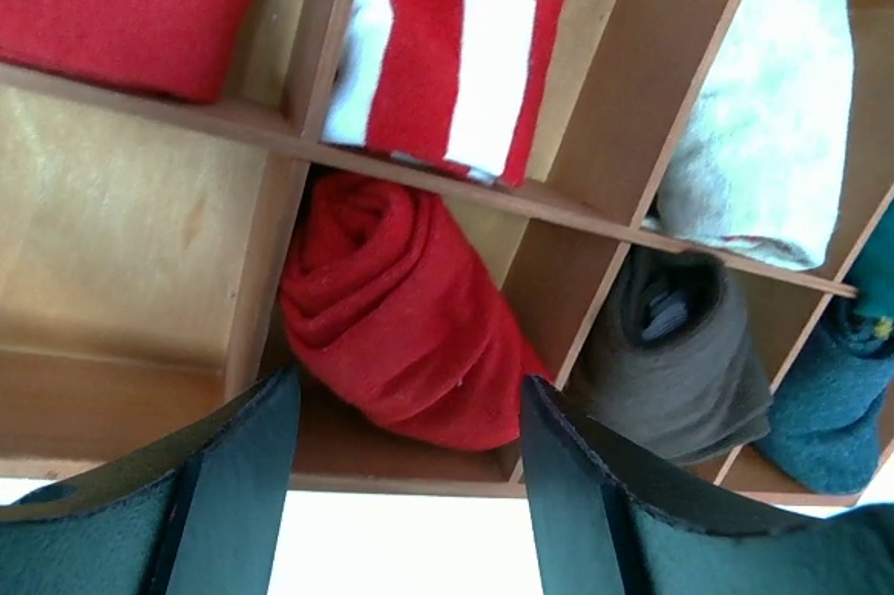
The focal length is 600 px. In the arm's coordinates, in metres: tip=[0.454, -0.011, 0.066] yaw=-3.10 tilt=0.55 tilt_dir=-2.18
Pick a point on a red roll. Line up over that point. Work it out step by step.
Red roll: pixel (397, 318)
Going straight down, the gripper lands at: (404, 379)
Gap right in the picture ≈ -0.001 m
Gap up in the picture ≈ 0.018 m
Picture right, in the arm's axes = (cos(yaw), sin(yaw)) = (cos(-3.10), sin(-3.10)) = (-0.999, -0.042)
Picture up, in the arm's axes = (-sin(yaw), cos(yaw)) = (0.042, -0.999)
Move = gap right × picture right + gap up × picture up = -0.001 × (-0.999, -0.042) + 0.018 × (0.042, -0.999) = (0.002, -0.018) m
New position = tip + move = (0.454, -0.011) + (0.002, -0.018) = (0.456, -0.029) m
Length of the move = √(0.002² + (-0.018)²) = 0.018 m
Lined up already (within 0.02 m)? 0.018 < 0.02, so yes
